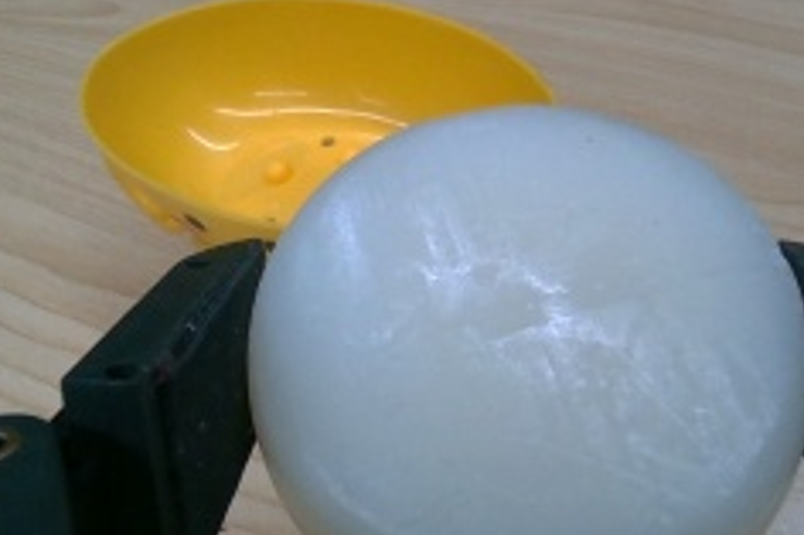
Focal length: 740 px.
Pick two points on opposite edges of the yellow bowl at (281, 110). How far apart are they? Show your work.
Actual span ≈ 8.8 cm
Edge pixels: (118, 176), (439, 17)
Span in pixels = √((439 - 118)² + (176 - 17)²) = 358 px
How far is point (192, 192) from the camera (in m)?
0.203
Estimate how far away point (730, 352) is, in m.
0.075
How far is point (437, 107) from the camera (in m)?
0.201
